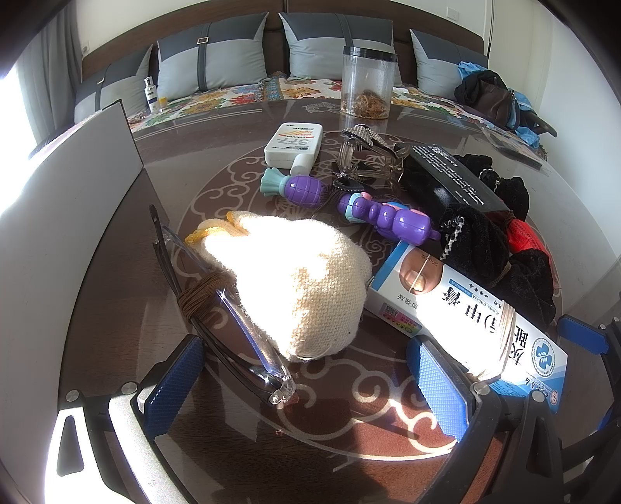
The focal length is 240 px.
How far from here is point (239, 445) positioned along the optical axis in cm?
8.4

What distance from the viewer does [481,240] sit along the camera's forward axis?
0.10 metres

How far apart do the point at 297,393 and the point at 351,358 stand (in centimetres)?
3.1

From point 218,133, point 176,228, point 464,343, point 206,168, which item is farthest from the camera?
point 218,133

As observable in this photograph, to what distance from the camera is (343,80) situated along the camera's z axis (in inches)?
11.13

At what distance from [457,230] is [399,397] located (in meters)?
0.09

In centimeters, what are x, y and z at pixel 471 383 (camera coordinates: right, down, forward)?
(6.2, 4.3, 6.5)

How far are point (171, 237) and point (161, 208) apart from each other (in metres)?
0.05

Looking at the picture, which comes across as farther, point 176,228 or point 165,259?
point 176,228

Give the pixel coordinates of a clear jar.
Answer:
(367, 85)

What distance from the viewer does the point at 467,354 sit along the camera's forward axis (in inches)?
3.41

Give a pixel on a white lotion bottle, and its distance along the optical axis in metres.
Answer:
[293,144], 0.206 metres

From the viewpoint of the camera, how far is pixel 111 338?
0.11 metres

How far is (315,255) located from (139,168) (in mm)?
270

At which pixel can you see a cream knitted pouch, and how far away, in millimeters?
(299, 283), 88 millimeters

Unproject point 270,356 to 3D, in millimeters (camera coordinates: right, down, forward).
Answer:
(-13, 34, 88)

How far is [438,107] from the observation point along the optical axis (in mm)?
677

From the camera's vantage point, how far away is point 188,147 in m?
0.25

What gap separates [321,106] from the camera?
1.115 ft

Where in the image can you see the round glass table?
(233, 446)

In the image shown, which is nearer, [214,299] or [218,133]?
[214,299]

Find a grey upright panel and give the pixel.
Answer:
(58, 233)
